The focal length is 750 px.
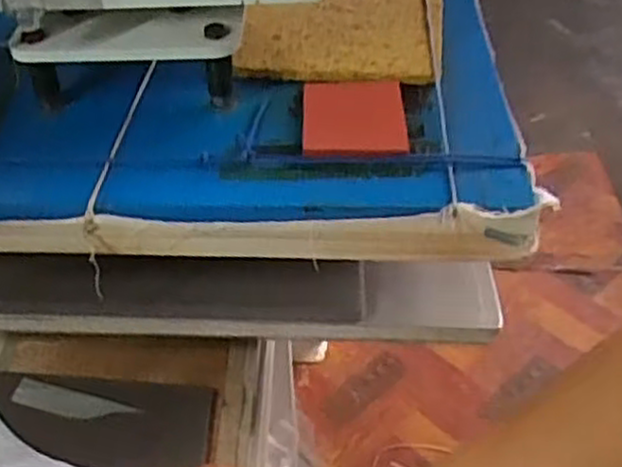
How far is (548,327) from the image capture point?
180.7 cm

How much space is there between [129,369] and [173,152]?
0.245 m

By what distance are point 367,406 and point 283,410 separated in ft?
1.379

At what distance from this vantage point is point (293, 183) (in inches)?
21.43

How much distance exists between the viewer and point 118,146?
0.568 metres

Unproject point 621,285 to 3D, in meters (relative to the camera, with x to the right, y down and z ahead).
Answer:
(0.737, 0.117, 1.932)

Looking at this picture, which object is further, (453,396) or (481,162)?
(453,396)

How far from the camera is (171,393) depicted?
2.196 ft

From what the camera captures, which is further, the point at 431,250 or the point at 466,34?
the point at 466,34

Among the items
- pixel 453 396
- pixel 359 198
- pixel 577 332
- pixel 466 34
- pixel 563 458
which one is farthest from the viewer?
pixel 577 332

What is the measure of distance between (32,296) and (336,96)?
1.030ft

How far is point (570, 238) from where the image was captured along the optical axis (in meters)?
2.124

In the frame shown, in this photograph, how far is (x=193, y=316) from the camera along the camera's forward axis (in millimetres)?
635

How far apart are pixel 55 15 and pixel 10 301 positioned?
0.825 ft

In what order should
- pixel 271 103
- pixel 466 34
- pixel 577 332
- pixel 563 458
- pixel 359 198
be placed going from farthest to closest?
pixel 577 332 > pixel 466 34 > pixel 271 103 > pixel 359 198 > pixel 563 458

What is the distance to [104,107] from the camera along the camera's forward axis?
0.588m

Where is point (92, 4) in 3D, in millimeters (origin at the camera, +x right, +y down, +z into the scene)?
(-167, -175, 546)

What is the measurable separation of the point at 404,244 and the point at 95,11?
29.2 cm

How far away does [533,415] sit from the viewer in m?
0.420

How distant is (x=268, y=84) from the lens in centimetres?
62.8

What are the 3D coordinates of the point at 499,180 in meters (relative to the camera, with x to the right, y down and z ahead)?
(0.132, -0.039, 0.551)

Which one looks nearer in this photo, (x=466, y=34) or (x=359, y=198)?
(x=359, y=198)

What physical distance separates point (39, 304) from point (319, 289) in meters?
0.244
